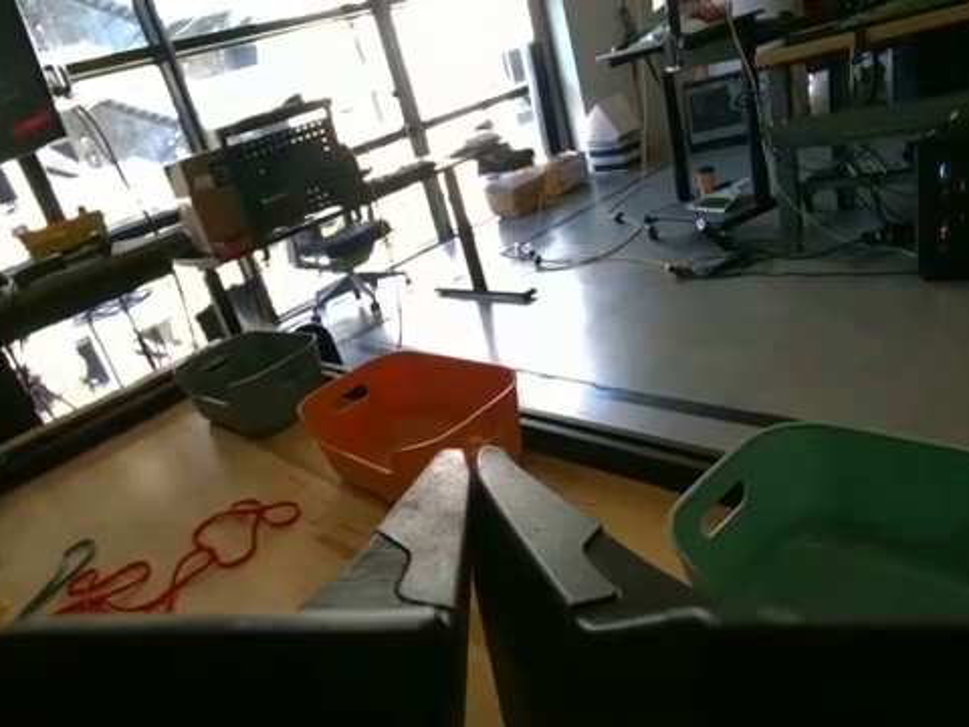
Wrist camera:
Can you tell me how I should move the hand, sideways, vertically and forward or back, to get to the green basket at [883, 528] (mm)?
Right 187 mm, down 104 mm, forward 136 mm.
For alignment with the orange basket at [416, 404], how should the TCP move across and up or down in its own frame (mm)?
Left 10 mm, down 155 mm.
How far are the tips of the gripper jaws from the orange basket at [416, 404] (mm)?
~407 mm.
